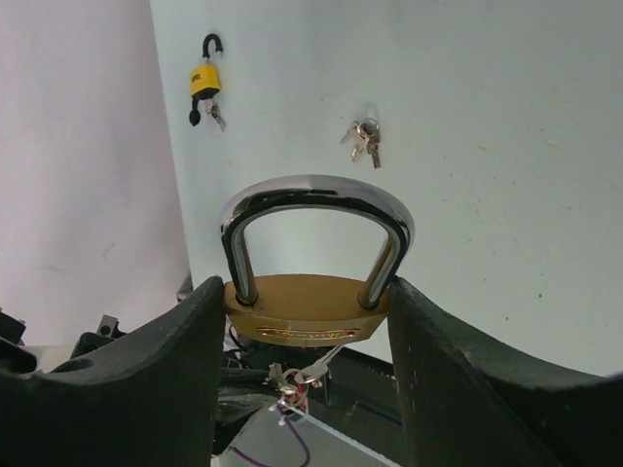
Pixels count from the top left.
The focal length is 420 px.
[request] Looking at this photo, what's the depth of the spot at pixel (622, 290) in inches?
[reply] The picture puts the spot at pixel (622, 290) at a depth of 12.3 in.
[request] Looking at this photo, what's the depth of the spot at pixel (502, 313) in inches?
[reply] The picture puts the spot at pixel (502, 313) at a depth of 15.0 in.
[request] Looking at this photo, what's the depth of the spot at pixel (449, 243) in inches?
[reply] The picture puts the spot at pixel (449, 243) at a depth of 15.9 in.
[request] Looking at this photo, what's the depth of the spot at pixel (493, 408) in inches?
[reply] The picture puts the spot at pixel (493, 408) at a depth of 2.4 in.
